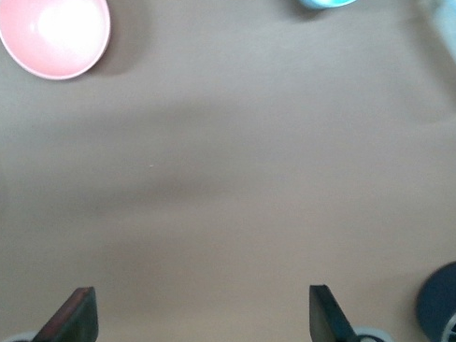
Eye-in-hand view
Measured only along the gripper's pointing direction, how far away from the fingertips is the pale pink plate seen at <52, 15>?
33.1 cm

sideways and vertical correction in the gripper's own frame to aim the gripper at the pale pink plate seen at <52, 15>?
left 21.5 cm and up 21.0 cm

